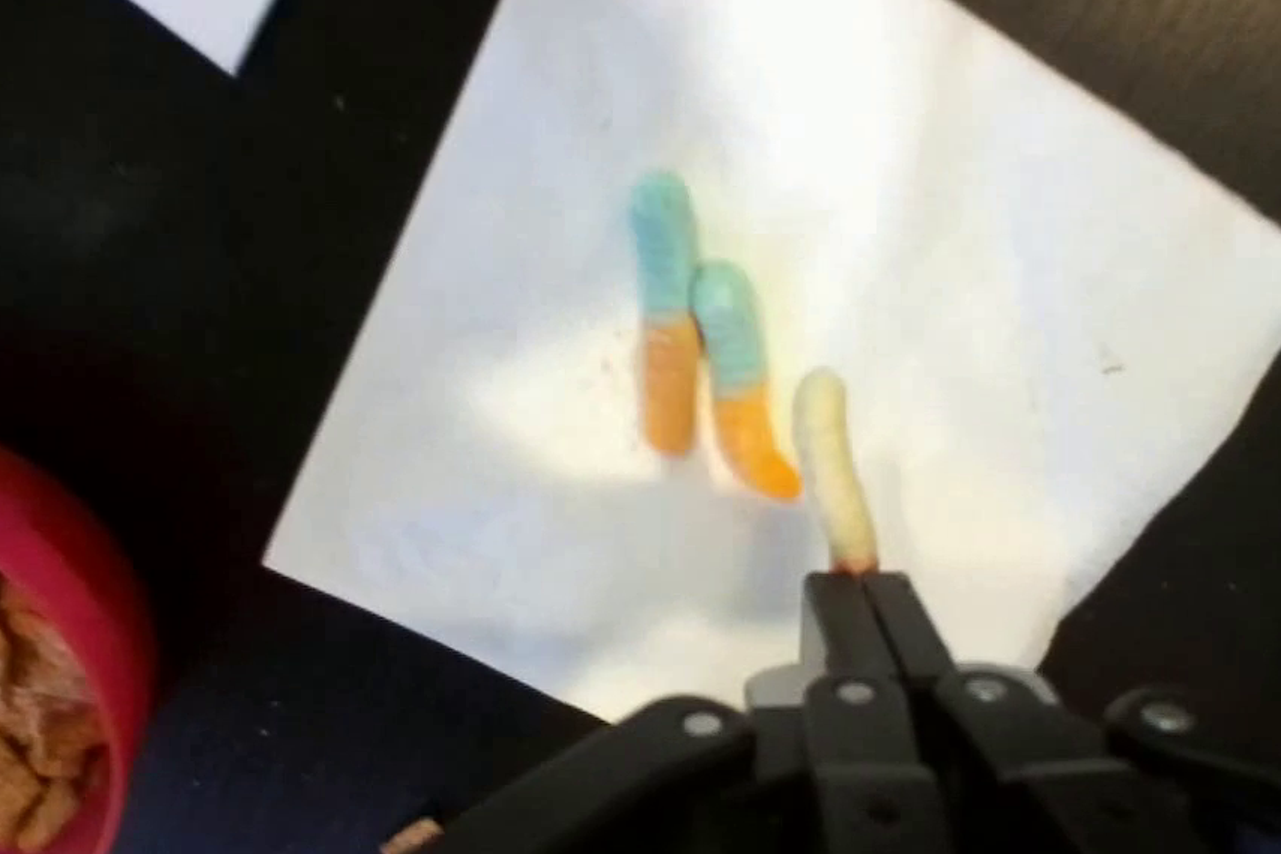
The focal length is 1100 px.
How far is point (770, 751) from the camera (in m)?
0.124
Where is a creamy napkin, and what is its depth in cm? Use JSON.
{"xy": [1051, 297], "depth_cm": 22.0}
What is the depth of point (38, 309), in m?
0.223
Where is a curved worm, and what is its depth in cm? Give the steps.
Pixel: (724, 294)
Edges: (710, 264), (767, 494)
Apparent size = sqrt((767 - 710)**2 + (494 - 264)**2) = 237 px
True size ~ 5.0 cm
Depth = focal length * true size / apparent size = 1100 * 5.0 / 237 = 23.2 cm
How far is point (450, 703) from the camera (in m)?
0.266
